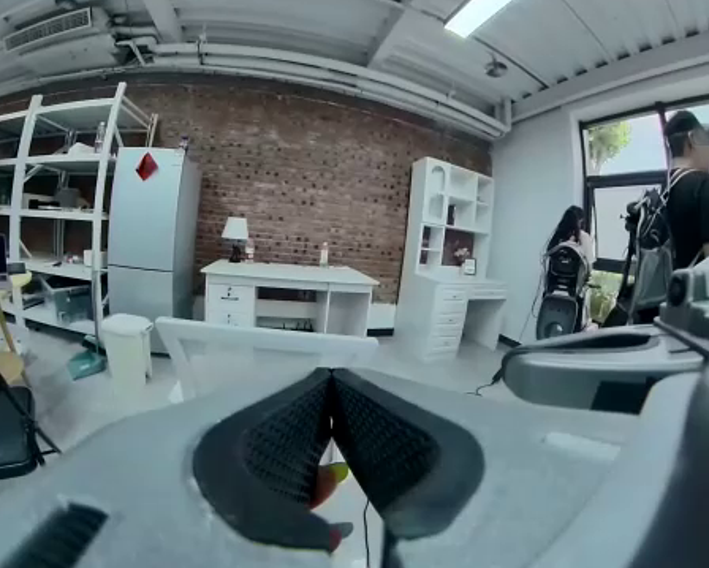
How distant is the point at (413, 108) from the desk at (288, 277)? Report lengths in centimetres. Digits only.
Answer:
223.4
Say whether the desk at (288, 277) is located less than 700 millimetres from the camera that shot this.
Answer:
No.
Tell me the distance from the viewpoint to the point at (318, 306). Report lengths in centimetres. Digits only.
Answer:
198.1
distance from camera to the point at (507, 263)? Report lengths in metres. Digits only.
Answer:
2.565
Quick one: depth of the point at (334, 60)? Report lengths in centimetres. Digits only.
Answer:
152.3
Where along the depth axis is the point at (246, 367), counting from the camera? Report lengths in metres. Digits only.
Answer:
0.452
